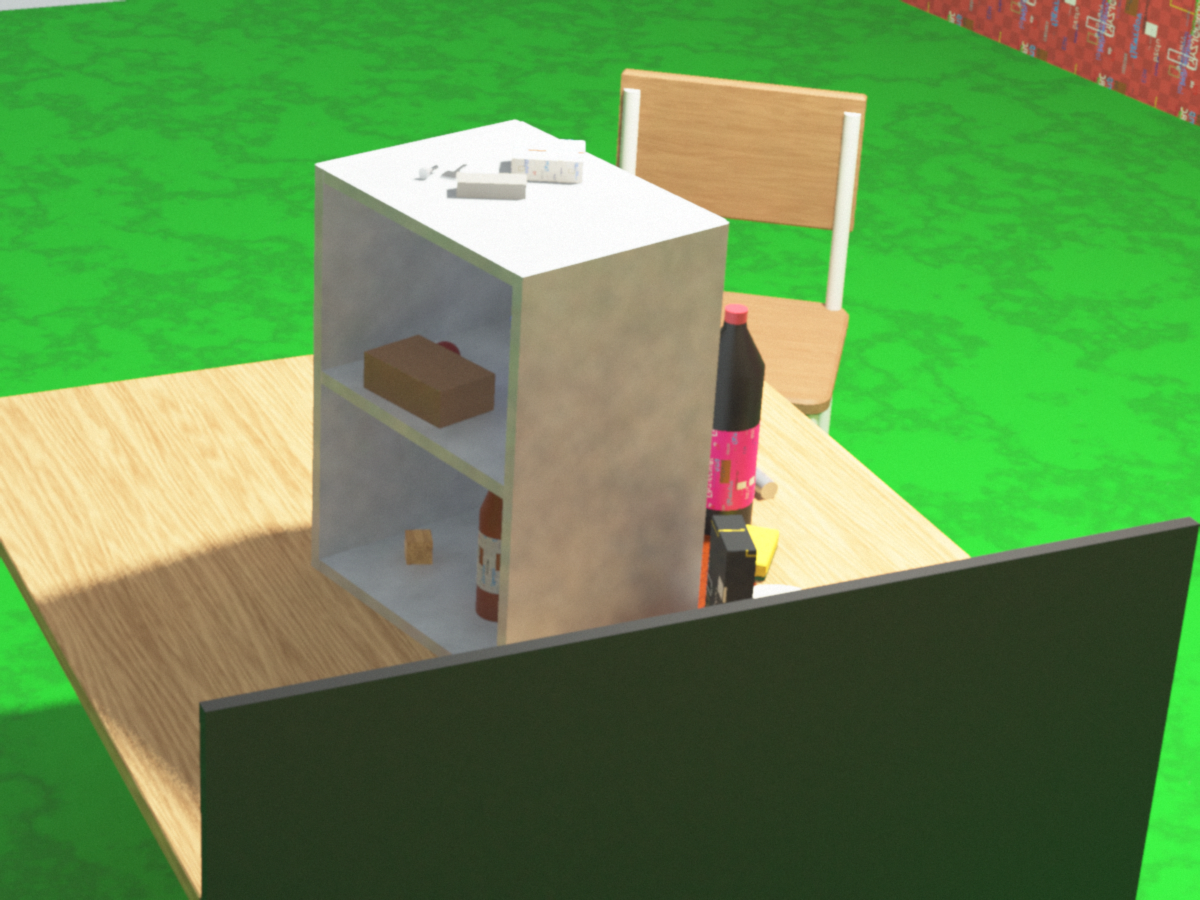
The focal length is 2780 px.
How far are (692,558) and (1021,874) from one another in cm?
54.8

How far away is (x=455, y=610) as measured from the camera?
3427 millimetres

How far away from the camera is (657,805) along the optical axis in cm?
303.7

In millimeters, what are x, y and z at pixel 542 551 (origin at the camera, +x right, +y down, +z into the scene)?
(-67, 118, 3215)

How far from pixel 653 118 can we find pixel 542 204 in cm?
158.9

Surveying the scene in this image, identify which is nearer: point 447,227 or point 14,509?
point 447,227

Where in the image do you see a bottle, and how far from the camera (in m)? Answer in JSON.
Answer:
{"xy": [735, 420], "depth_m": 3.599}

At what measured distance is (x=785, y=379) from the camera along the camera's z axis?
15.078 ft

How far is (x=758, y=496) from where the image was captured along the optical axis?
378.7 cm

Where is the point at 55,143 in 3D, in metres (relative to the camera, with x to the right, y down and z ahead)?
(-1.312, -0.738, 6.687)

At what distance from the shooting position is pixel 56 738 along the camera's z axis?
4.344 metres

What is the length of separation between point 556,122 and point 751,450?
11.466 feet

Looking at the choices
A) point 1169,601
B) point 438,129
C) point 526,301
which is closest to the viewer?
point 526,301

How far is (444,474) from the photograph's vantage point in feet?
11.842

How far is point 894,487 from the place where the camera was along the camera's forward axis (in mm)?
5285

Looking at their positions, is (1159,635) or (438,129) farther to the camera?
(438,129)

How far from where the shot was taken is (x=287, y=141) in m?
6.786

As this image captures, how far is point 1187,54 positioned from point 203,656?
15.016ft
